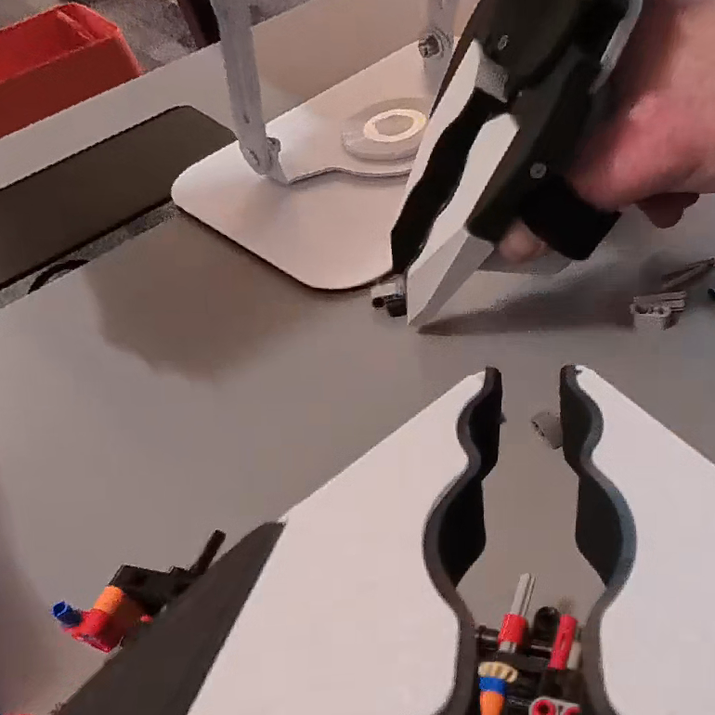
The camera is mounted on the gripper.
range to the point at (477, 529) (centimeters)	10.5
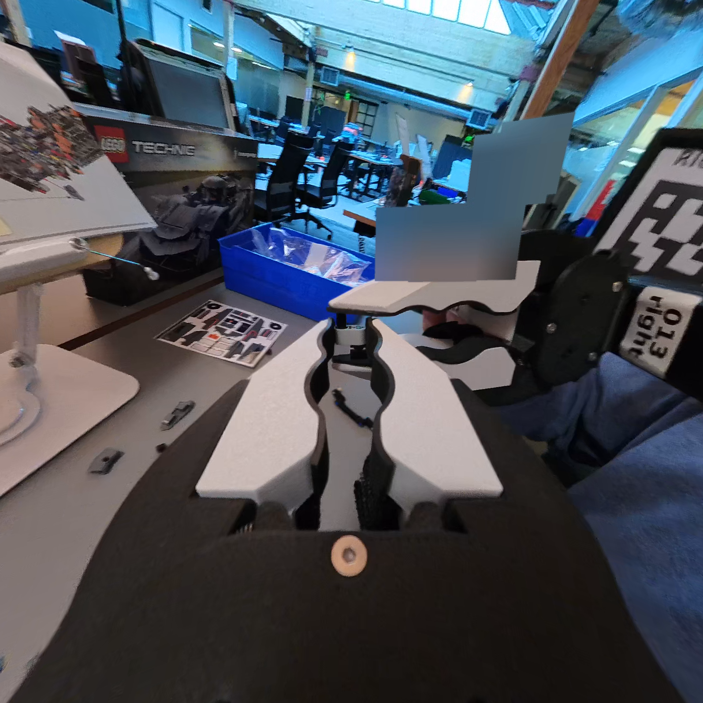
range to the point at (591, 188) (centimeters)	402.3
